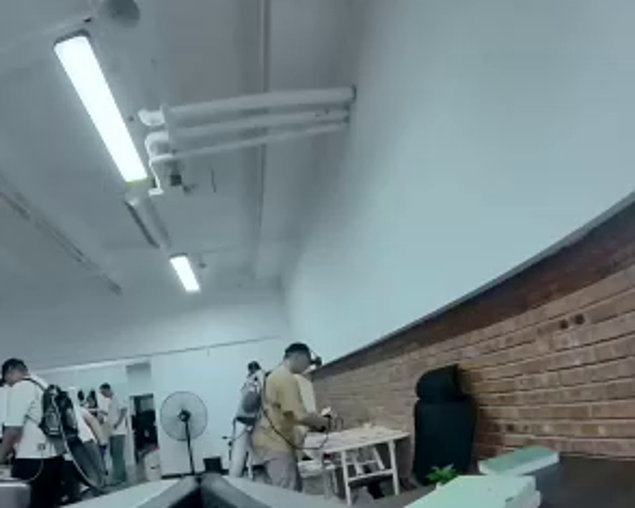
The camera depth at pixel <156, 351> is 14.9 feet.
Between pixel <139, 156> and pixel <113, 474>, the more distant from the lens is pixel <113, 474>.
The actual distance between pixel <156, 351> and pixel <165, 364> is close to 0.9 feet.
The camera is separated from pixel <167, 63> by 6.4 feet.
